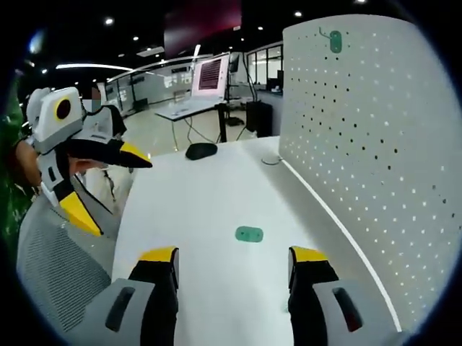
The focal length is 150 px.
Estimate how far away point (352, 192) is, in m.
0.20
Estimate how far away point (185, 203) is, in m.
0.30
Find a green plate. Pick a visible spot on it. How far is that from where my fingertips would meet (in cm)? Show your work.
Where the fingertips would meet: at (246, 240), depth ≈ 12.8 cm
Green plate: at (250, 233), depth ≈ 23.5 cm
Forward = object depth - fingertip depth = 23.5 - 12.8 = 10.7 cm
Right of the fingertips ≈ 1.6 cm
Down from the fingertips ≈ 3.4 cm
Straight-line distance = sqrt(forward^2 + right^2 + down^2) = sqrt(10.7^2 + 1.6^2 + 3.4^2) = 11.3 cm
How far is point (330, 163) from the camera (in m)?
0.24
